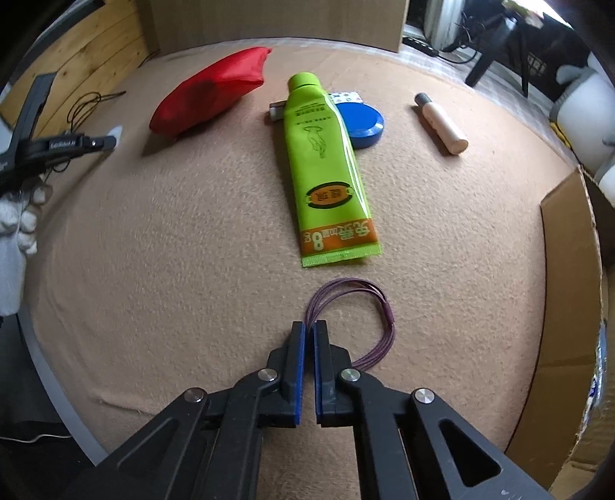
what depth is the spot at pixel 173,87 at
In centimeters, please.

About 22.7 centimeters.

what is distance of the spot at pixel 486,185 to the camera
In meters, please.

About 0.152 meters.

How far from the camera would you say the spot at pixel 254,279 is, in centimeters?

About 14.5 centimeters.

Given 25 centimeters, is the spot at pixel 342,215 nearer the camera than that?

Yep.

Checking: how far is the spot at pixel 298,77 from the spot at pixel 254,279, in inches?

About 7.4 inches.

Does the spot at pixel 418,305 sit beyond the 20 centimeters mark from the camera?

Nope.

